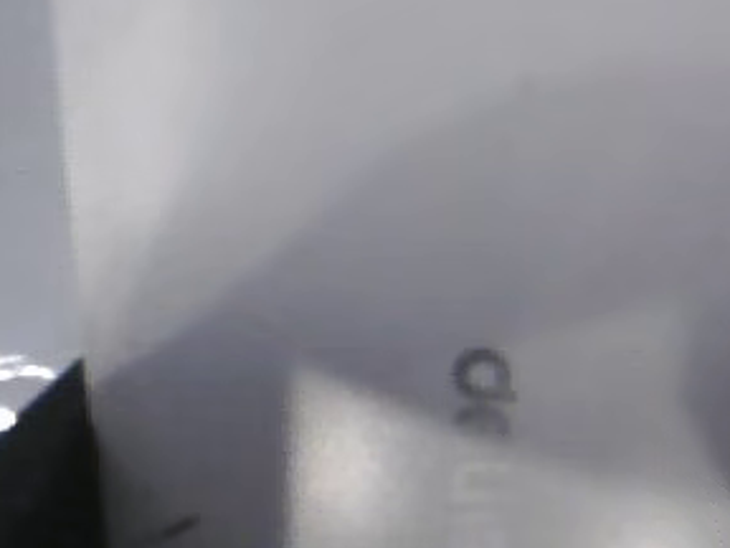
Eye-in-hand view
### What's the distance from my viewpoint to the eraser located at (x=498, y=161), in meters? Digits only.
0.087

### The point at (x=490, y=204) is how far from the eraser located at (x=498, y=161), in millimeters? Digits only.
3

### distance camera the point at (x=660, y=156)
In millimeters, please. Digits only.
86

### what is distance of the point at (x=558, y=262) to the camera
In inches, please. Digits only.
3.5

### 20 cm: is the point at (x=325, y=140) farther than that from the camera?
No

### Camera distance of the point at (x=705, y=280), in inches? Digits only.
3.5

